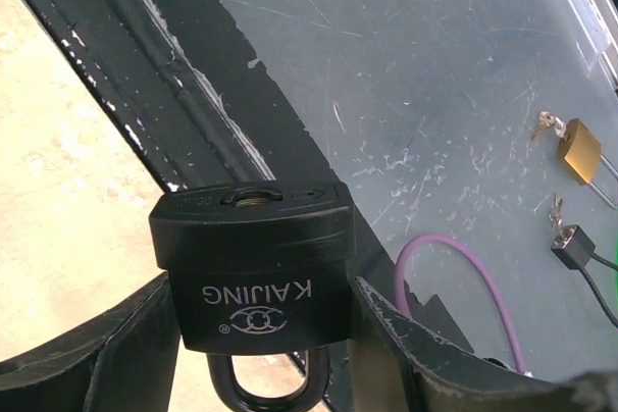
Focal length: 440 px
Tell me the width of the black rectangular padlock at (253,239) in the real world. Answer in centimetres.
Something like 5.2 cm.
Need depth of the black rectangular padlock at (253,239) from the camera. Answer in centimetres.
I'd estimate 11.5 cm.
